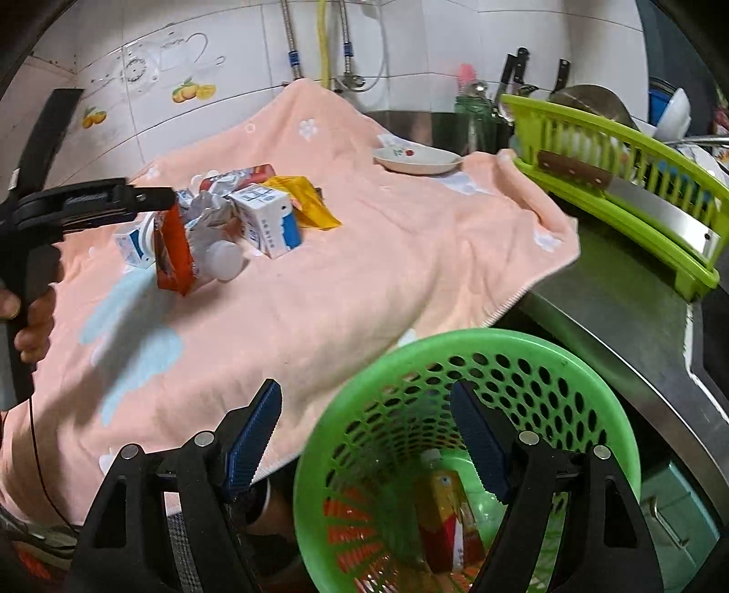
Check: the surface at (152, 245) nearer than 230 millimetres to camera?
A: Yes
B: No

B

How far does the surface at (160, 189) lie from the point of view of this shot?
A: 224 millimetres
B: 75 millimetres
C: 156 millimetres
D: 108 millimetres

C

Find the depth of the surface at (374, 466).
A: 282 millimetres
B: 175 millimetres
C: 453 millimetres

A

